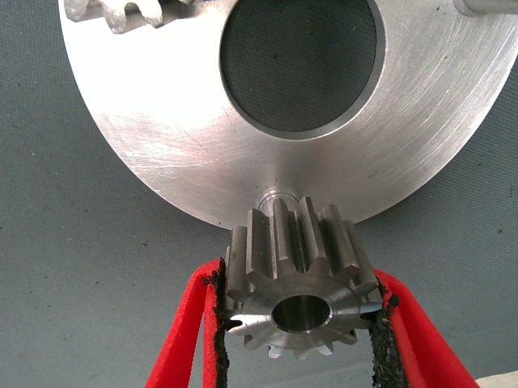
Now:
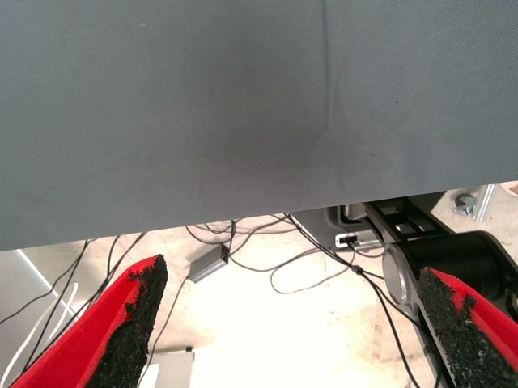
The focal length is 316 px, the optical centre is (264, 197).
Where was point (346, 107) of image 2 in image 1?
out of view
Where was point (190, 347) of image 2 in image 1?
out of view
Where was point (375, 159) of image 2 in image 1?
out of view
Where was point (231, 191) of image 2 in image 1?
out of view
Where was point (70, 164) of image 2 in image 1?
out of view
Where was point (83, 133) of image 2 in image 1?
out of view
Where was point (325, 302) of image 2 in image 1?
hidden
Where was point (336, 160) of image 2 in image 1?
out of view
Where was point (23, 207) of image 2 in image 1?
out of view
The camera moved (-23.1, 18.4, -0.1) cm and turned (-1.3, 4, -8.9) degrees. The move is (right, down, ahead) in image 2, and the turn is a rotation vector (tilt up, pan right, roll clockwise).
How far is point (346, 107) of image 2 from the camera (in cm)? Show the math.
Match in image 1: out of view, so can't triangulate
Depth ≈ 20.8 cm
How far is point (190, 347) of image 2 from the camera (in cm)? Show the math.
Match in image 1: out of view, so can't triangulate
Depth ≈ 196.1 cm
